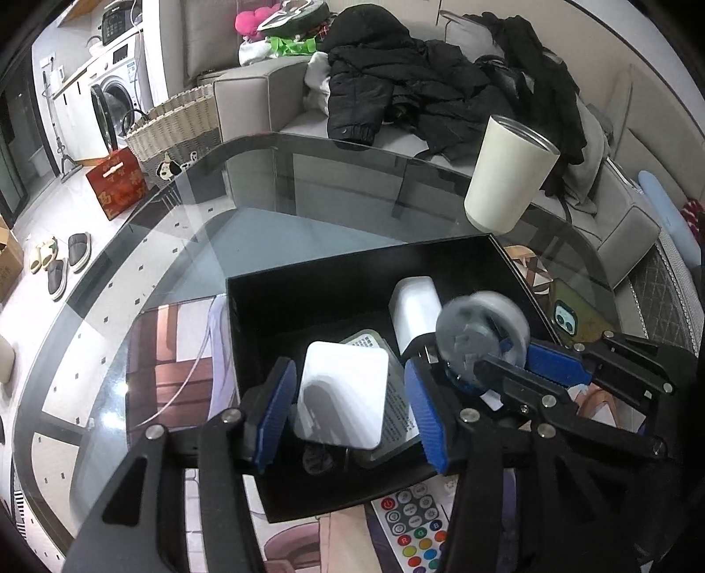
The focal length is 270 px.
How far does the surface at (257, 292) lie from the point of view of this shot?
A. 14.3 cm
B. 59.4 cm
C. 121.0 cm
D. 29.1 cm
A.
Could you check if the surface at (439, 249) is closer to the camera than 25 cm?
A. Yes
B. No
A.
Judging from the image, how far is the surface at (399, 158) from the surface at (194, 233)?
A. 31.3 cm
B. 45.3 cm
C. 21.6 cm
A.
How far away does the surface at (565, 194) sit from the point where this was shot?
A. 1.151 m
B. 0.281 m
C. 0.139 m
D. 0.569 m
D.
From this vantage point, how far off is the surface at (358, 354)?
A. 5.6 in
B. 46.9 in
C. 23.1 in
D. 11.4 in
A.
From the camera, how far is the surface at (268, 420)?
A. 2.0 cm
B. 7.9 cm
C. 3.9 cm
B.
